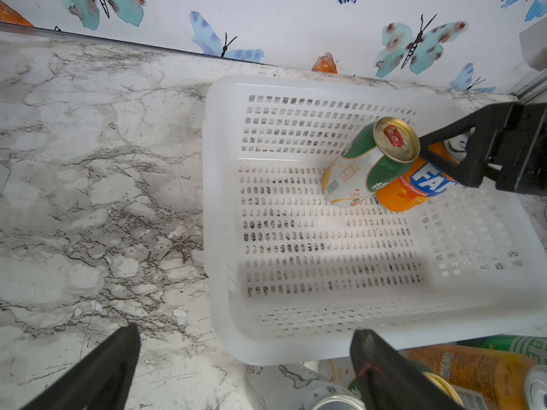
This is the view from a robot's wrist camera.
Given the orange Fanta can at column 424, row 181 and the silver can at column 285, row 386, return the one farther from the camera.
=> I'd go with the orange Fanta can.
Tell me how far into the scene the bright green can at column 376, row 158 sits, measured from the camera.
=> Roughly 239mm from the viewpoint.
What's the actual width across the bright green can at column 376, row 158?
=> 59mm, roughly.
